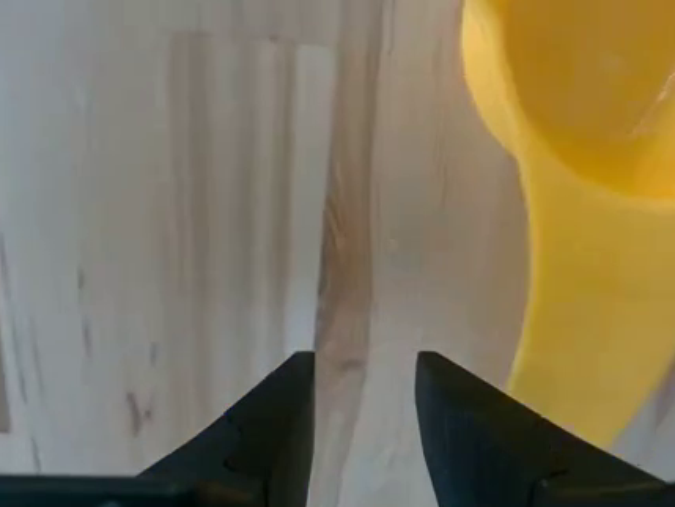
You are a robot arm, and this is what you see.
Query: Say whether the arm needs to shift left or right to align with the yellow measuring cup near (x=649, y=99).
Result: right
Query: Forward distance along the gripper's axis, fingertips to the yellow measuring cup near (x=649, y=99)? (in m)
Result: 0.038
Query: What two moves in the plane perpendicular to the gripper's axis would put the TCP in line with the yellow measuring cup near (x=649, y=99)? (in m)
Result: 0.070 to the right / 0.056 up
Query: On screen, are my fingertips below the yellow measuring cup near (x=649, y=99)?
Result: yes
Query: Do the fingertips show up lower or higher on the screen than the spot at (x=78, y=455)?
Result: higher
